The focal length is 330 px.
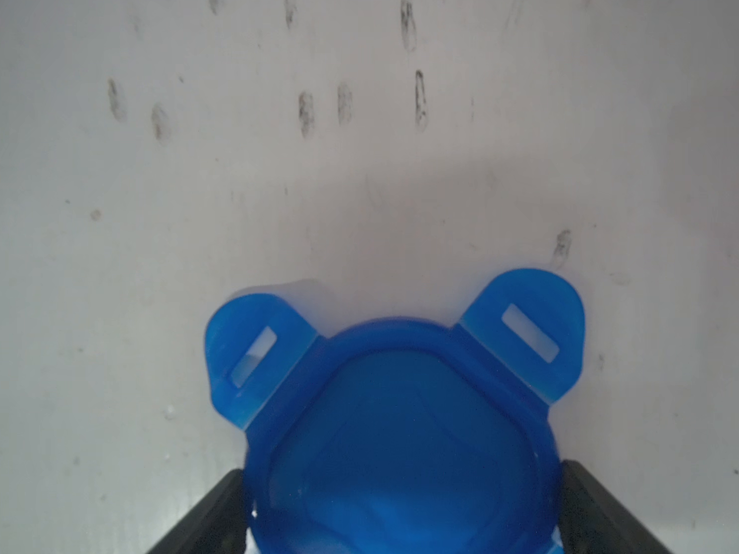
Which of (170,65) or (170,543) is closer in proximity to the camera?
(170,543)

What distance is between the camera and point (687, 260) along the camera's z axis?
8.8 centimetres

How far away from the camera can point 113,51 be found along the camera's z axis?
0.319 ft

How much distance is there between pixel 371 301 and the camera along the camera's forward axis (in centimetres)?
9.3

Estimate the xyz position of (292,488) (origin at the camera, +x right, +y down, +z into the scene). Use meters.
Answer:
(-0.020, 0.053, 0.087)

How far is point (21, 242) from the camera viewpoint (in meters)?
0.099

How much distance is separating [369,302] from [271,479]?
5.2 cm

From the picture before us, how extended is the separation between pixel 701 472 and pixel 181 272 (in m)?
0.155

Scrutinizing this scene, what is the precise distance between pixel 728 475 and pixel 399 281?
4.15 inches

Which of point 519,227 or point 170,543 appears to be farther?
point 519,227

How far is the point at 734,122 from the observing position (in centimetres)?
8.7

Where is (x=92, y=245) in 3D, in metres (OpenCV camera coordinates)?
(-0.078, -0.008, 0.098)

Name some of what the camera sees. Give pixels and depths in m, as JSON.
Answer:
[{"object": "blue lid", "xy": [396, 448], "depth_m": 0.085}]

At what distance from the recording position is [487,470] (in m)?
0.084

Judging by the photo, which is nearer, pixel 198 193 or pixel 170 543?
pixel 170 543

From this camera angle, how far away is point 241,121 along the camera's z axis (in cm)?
9.5

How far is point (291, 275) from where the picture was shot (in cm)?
9.4

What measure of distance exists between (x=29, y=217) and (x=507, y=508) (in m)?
0.150
